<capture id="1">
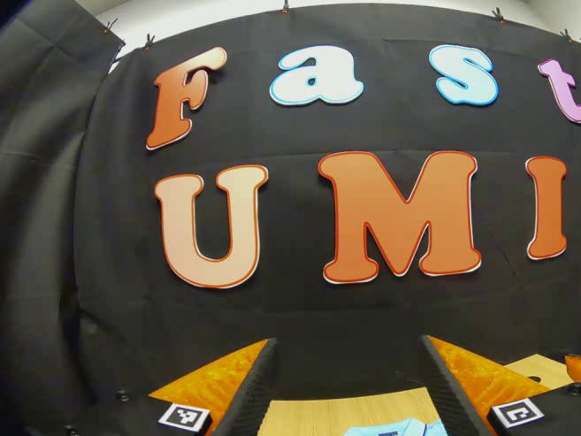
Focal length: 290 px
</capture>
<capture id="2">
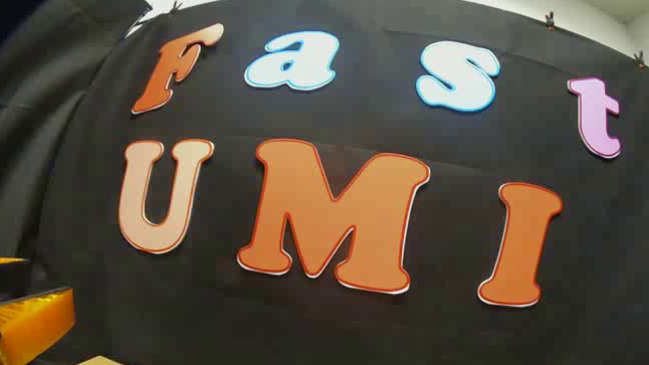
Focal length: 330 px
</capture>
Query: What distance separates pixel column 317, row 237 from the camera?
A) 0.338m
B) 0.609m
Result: B)
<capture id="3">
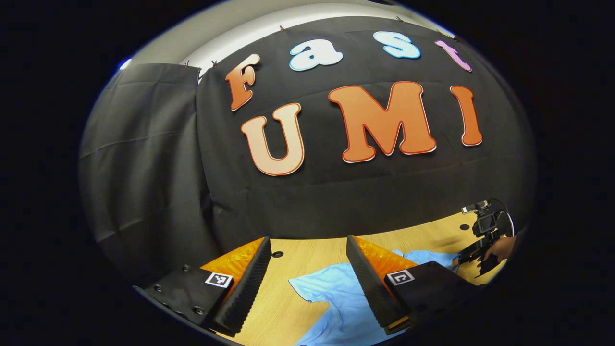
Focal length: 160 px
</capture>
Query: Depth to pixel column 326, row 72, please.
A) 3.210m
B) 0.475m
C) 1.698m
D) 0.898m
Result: B)
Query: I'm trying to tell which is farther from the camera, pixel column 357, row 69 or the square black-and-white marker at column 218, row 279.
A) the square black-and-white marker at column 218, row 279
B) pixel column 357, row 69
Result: B)
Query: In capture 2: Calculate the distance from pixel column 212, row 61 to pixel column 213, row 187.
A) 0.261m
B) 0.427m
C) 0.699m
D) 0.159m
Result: B)
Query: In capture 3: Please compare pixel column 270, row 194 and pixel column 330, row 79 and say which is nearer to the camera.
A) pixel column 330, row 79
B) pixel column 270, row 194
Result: A)
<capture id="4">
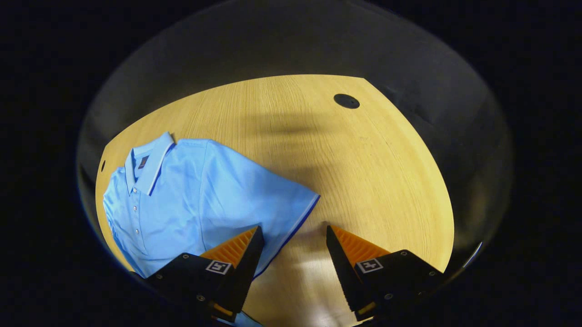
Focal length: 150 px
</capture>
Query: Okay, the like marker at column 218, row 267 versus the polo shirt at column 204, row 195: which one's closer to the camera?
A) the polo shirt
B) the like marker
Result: B)
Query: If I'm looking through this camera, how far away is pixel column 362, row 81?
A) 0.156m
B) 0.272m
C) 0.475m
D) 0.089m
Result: B)
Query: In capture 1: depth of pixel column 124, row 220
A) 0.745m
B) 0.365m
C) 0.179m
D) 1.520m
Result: A)
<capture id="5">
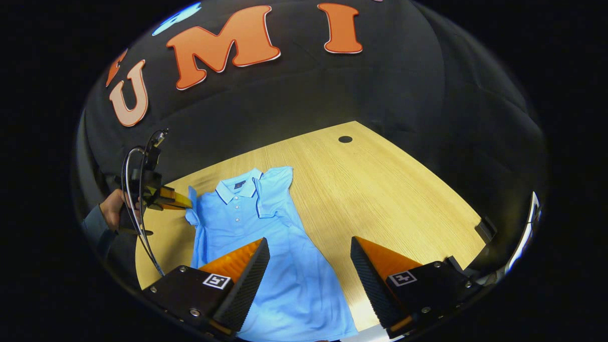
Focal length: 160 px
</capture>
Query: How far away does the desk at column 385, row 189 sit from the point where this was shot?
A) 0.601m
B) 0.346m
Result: B)
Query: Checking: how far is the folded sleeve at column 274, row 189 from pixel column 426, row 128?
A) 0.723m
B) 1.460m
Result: A)
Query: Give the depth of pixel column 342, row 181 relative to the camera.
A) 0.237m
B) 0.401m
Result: B)
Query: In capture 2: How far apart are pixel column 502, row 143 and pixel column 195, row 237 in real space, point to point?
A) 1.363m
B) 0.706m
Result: B)
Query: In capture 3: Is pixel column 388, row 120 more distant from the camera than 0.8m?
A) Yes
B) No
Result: B)
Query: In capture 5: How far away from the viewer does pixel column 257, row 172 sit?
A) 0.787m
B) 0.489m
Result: B)
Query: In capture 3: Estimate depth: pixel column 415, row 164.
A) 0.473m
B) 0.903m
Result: A)
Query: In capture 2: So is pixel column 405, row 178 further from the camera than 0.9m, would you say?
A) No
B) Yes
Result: A)
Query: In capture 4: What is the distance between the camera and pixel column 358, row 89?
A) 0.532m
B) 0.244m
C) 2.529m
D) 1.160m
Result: B)
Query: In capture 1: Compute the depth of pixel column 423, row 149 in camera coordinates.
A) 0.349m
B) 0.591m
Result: B)
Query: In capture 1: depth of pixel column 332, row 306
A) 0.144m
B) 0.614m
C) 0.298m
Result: B)
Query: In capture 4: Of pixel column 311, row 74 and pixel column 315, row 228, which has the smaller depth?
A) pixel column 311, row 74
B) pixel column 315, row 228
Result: B)
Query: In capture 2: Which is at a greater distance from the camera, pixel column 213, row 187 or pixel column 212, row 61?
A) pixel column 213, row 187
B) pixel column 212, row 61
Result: B)
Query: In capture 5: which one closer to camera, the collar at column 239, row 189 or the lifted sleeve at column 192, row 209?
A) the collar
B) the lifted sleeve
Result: B)
